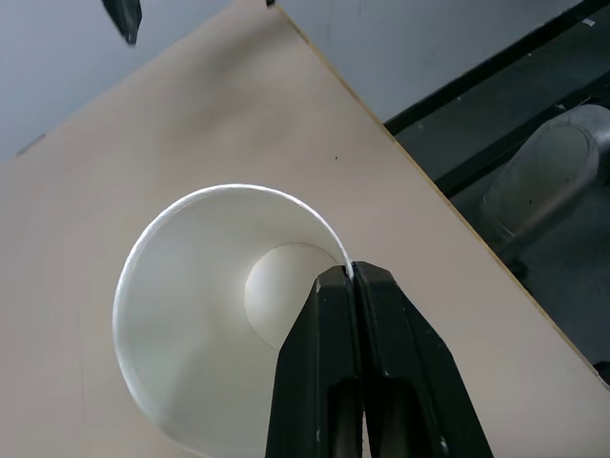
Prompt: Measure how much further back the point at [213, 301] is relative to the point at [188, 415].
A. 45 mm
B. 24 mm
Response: A.

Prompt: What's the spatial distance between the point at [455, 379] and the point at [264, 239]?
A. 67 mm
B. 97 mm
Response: B.

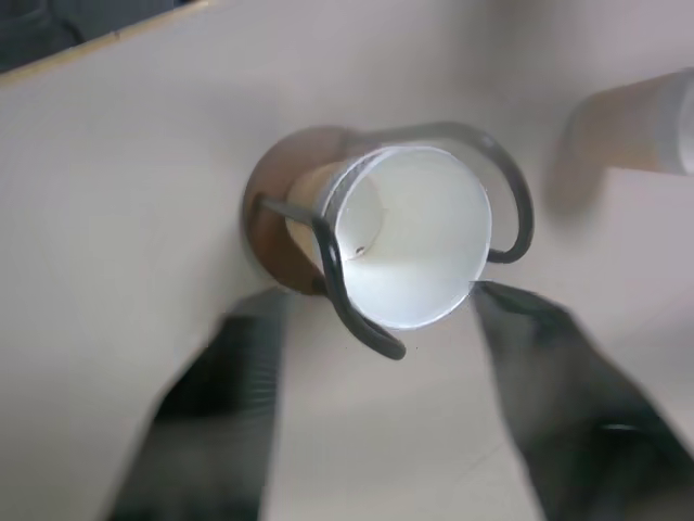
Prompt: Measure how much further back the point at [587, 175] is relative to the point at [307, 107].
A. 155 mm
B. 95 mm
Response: B.

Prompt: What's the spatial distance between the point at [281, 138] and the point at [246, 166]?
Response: 27 mm

